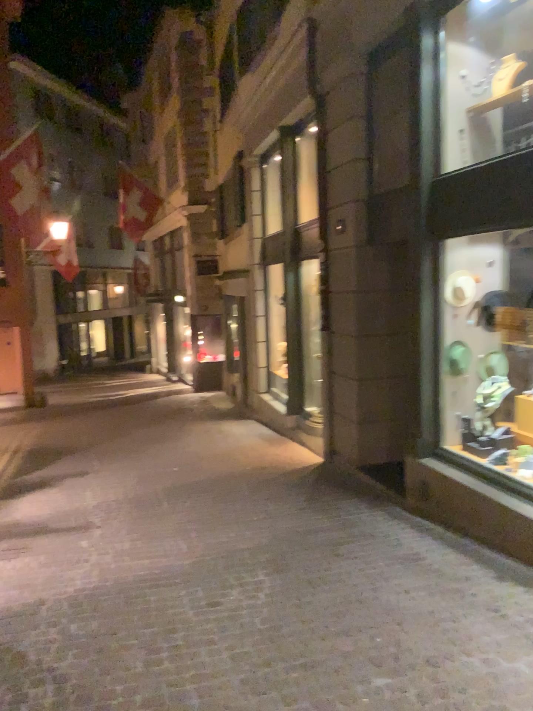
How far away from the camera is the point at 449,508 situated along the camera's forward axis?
469cm

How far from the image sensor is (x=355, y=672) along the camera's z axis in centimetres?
279

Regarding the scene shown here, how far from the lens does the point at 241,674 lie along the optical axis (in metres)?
2.84

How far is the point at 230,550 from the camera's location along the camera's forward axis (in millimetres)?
4414

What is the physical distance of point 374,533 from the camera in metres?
4.60

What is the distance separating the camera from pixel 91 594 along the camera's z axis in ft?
12.4

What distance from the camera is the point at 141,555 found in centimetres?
437

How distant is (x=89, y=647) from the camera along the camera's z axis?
312 cm

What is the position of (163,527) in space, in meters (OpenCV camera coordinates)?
(-0.84, 1.50, 4.93)

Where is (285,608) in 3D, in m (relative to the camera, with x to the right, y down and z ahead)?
(0.12, 1.52, 3.45)

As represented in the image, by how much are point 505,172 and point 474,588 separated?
9.10ft

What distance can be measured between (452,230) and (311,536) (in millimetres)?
2639

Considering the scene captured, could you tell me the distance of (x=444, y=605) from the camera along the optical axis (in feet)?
11.0

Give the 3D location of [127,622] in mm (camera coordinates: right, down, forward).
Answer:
(-786, 1566, 3383)
